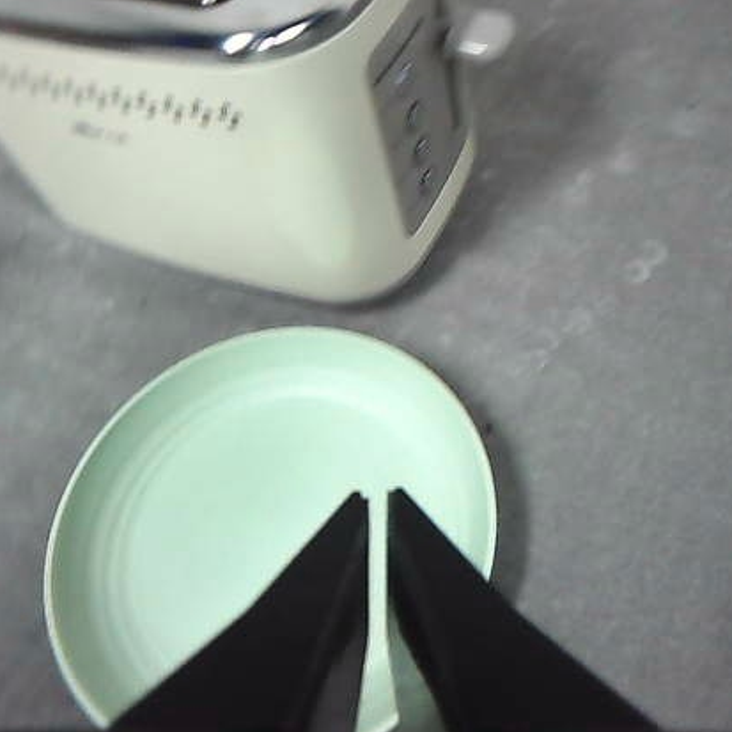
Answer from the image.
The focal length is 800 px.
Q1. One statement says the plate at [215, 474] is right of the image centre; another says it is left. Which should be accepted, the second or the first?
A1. The second

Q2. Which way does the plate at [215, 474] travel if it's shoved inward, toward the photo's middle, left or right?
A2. Right

